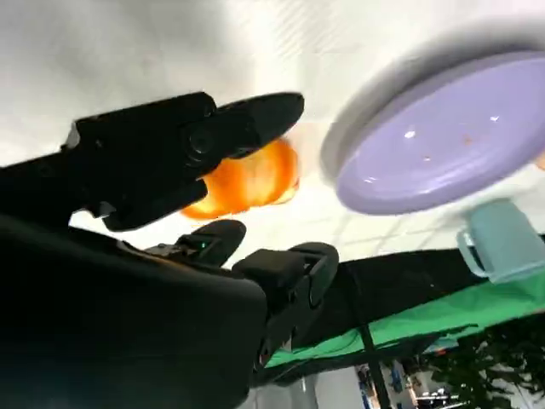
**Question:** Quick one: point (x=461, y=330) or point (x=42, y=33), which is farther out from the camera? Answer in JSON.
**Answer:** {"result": "point (x=461, y=330)"}

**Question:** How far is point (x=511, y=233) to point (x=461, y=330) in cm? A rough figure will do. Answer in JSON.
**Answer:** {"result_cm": 83}

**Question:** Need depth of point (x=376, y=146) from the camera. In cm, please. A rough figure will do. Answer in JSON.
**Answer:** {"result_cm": 28}

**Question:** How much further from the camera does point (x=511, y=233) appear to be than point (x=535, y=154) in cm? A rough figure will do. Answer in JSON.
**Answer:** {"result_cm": 12}

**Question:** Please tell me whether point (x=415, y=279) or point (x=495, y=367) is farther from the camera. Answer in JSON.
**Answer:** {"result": "point (x=495, y=367)"}

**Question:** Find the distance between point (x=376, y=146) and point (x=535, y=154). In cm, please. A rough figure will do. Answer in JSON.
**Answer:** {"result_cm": 15}

